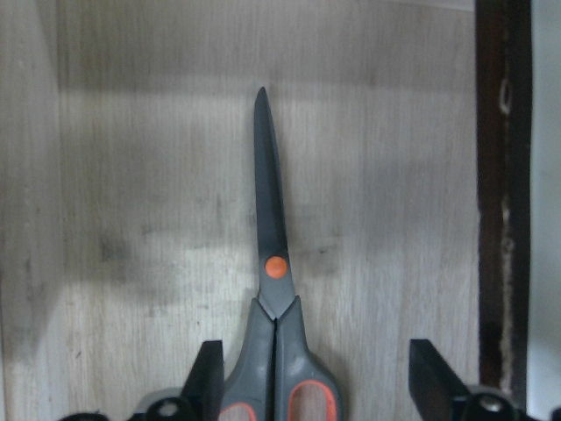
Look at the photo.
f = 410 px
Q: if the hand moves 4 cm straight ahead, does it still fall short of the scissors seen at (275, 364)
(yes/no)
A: No.
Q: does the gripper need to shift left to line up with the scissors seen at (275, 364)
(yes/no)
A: Yes.
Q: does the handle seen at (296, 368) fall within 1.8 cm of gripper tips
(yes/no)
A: No.
